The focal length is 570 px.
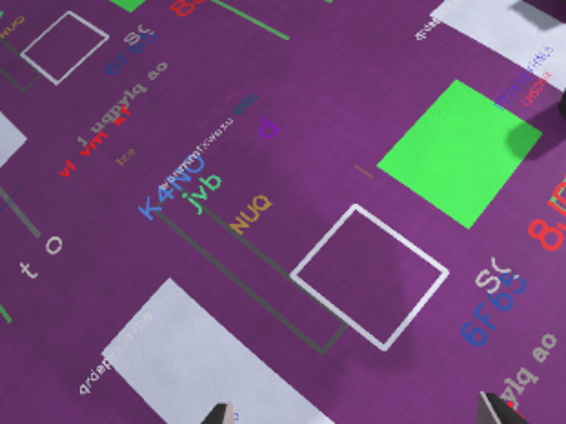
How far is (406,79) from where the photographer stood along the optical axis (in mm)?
247

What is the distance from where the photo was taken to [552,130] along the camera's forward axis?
22.4 cm

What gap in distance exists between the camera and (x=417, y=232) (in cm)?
21.4

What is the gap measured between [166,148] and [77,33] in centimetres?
11.0

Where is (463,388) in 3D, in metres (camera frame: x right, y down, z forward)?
(0.063, 0.062, 0.185)

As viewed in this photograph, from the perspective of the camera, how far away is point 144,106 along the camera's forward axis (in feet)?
0.869

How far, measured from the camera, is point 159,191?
0.241m

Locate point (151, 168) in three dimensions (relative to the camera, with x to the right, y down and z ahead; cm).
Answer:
(-5.8, -2.0, 24.8)

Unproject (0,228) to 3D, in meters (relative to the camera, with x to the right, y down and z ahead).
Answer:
(-0.136, 0.006, 0.249)

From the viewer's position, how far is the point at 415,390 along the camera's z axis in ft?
0.615

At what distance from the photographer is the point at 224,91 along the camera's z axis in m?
0.260

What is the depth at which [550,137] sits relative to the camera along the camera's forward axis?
223mm

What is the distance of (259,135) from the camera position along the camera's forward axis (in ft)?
0.805
